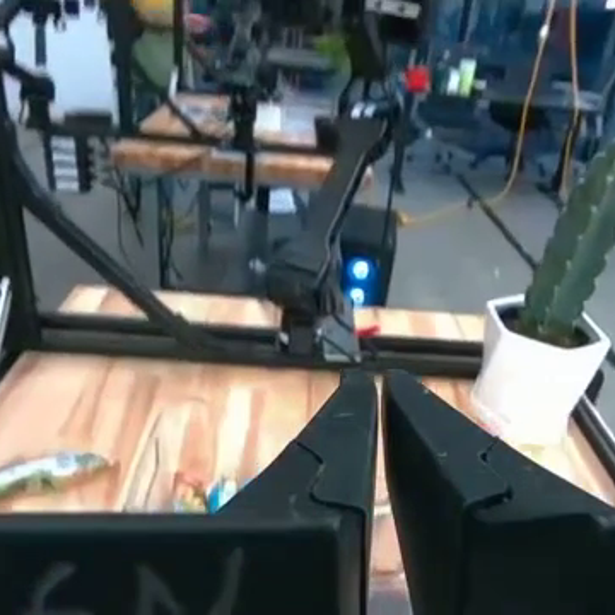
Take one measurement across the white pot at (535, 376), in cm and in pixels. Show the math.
True span: about 12.1 cm
Edge pixels: (483, 359), (585, 391)
Span in the image = sqrt((585 - 483)^2 + (391 - 359)^2) = 107 px
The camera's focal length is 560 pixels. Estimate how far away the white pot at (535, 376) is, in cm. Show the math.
Depth = focal length * true span / span in the image = 560 * 12.1 / 107 = 63.3 cm
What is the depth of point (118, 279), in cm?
68.1
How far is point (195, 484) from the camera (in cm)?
53.5
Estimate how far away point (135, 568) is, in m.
0.034
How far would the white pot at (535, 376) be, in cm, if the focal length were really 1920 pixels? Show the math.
Depth = focal length * true span / span in the image = 1920 * 12.1 / 107 = 217.1 cm
